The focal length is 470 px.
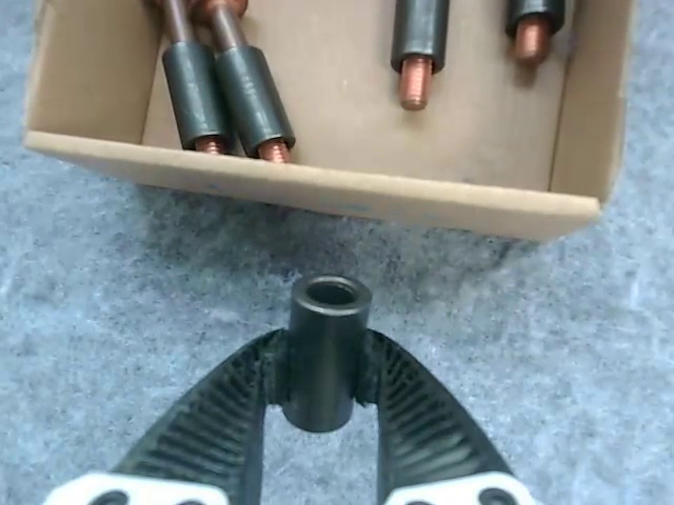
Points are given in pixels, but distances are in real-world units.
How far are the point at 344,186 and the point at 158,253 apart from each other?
0.312ft

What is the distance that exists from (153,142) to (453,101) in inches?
4.42

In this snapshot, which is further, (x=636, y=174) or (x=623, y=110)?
(x=636, y=174)

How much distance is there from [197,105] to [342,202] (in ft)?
0.21

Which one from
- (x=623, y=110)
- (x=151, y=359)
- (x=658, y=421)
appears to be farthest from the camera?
(x=151, y=359)

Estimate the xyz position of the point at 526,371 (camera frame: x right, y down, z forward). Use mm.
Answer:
(58, 39, 157)

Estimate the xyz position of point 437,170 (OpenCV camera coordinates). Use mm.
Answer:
(31, -28, 164)

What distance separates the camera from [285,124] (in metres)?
0.16

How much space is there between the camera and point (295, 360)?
113mm

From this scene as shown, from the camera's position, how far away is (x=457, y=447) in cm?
8.4

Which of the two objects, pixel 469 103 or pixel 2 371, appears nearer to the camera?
pixel 469 103

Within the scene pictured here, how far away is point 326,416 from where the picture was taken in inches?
4.56

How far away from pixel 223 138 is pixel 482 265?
0.10 meters

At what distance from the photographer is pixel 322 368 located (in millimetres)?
110

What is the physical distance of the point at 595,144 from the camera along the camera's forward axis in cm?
12.4

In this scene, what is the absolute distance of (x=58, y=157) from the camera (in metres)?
0.14

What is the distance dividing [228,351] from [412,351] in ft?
0.22

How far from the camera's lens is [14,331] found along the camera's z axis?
0.19 m

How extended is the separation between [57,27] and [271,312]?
4.30 inches

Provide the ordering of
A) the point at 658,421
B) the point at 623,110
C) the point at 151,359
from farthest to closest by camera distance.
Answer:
the point at 151,359 > the point at 658,421 > the point at 623,110

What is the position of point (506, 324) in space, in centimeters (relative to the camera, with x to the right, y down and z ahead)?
(5.3, 2.4, 15.9)

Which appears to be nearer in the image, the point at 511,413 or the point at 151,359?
the point at 511,413

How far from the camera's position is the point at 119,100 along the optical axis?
16.7cm
